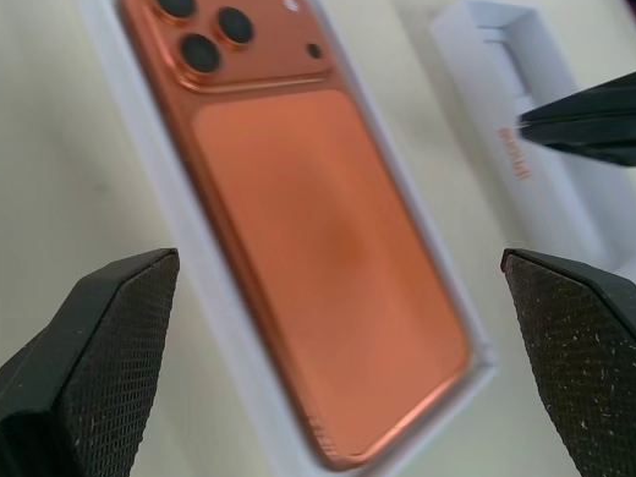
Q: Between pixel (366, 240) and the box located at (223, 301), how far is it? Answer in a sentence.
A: The actual distance between the box located at (223, 301) and pixel (366, 240) is close to 5.5 cm.
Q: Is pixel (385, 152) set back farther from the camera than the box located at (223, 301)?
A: Yes.
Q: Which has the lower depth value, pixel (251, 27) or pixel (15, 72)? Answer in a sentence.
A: Looking at pixel (251, 27) and pixel (15, 72), what sits nearer the lens is pixel (15, 72).
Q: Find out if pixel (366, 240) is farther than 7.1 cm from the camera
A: Yes.
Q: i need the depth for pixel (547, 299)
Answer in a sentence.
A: Looking through the camera, pixel (547, 299) is about 8.7 cm away.
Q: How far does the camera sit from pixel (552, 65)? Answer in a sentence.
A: The distance between the camera and pixel (552, 65) comes out to 32.5 cm.
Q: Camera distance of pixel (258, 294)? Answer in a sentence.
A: From the lens, pixel (258, 294) is about 13.1 cm away.
